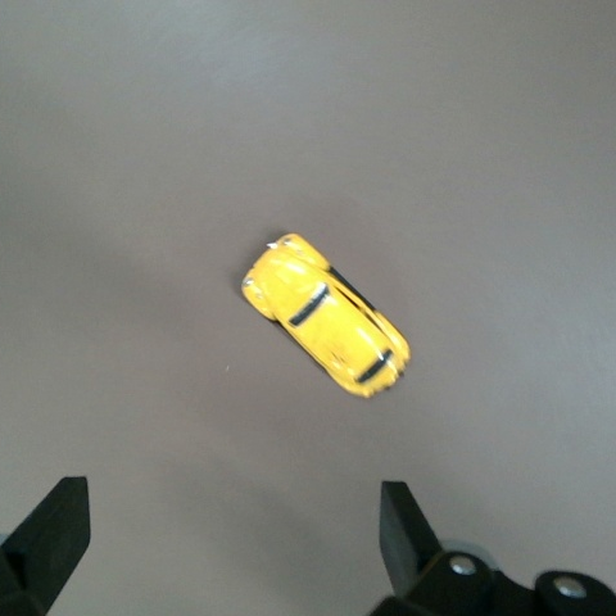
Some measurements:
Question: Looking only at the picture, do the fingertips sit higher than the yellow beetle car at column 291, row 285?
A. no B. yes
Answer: A

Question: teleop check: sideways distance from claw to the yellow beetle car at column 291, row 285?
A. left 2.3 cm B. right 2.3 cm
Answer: B

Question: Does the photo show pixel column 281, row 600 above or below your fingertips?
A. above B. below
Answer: B

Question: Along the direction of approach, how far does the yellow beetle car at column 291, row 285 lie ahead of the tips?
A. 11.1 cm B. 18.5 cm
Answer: A

